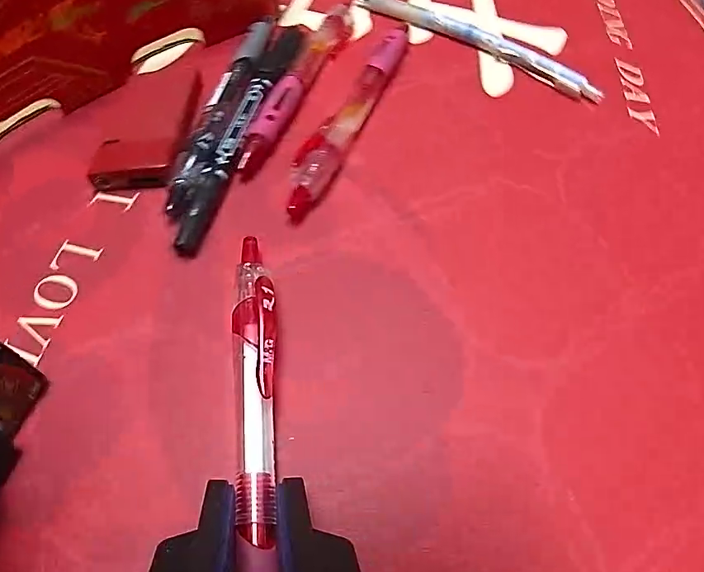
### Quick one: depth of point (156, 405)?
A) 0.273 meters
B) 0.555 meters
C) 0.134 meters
C

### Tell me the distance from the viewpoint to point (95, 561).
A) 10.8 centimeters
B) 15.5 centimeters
A

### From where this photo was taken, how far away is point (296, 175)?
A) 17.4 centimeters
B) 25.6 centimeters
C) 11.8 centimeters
A

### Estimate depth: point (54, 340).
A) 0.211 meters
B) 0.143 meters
B

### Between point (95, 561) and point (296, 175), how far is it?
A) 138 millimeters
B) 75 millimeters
A

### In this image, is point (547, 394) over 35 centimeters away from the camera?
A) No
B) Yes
A

